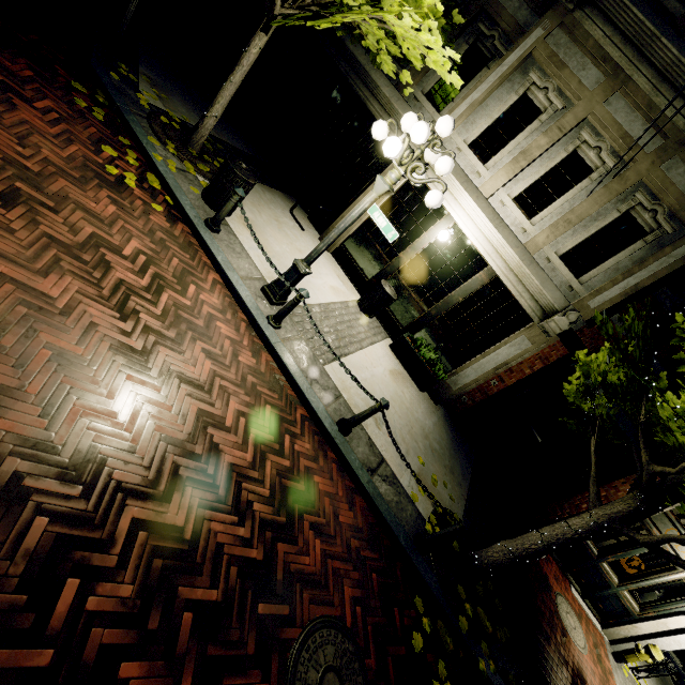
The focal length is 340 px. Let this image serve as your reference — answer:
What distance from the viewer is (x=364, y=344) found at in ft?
25.3

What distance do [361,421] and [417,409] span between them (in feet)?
10.2

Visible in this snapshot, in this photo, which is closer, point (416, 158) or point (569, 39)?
point (416, 158)

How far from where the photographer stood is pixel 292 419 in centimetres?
479

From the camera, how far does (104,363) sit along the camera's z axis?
130 inches

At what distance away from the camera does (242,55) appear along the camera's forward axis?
19.8 ft

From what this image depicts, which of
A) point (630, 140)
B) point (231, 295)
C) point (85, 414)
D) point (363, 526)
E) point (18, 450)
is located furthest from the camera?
point (630, 140)

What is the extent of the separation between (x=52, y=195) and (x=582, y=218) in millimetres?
8759

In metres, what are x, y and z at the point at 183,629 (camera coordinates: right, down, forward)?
(-1.20, 2.17, 2.58)

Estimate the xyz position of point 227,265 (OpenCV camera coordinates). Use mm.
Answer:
(-1844, -1226, 5488)

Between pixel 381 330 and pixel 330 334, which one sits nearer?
pixel 330 334

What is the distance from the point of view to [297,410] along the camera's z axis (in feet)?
16.3

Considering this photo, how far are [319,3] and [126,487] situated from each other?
6787mm

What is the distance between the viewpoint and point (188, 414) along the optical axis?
3.65 meters

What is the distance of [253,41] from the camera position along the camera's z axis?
5914 millimetres

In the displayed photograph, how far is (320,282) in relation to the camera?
7906 mm

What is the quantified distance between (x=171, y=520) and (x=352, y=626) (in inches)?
89.4

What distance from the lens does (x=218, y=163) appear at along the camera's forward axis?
24.6 ft

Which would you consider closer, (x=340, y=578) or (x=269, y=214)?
(x=340, y=578)

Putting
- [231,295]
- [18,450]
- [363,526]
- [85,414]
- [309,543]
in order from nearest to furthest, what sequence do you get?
1. [18,450]
2. [85,414]
3. [309,543]
4. [363,526]
5. [231,295]

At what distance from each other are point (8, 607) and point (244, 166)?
20.2ft

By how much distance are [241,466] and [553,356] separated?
24.0 feet

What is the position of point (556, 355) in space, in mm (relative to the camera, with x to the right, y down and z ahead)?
(4893, 307, 7848)
